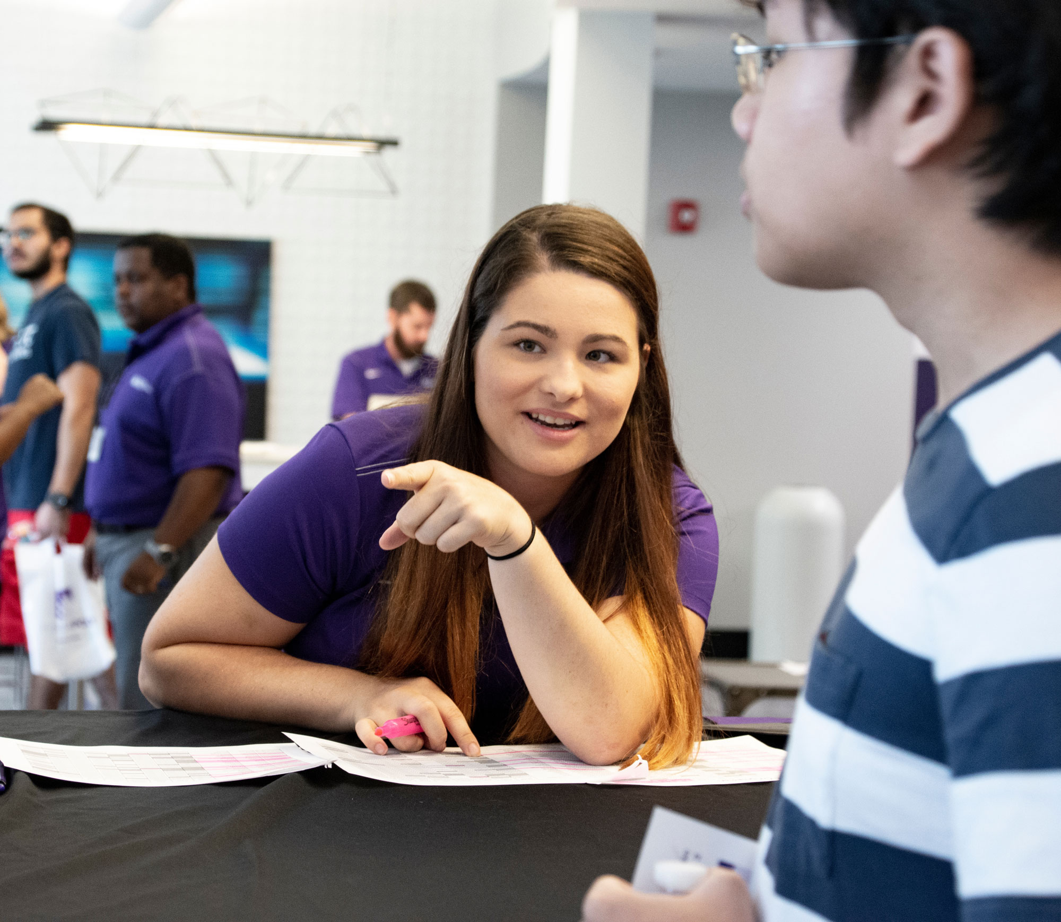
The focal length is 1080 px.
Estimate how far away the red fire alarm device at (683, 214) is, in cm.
589.8
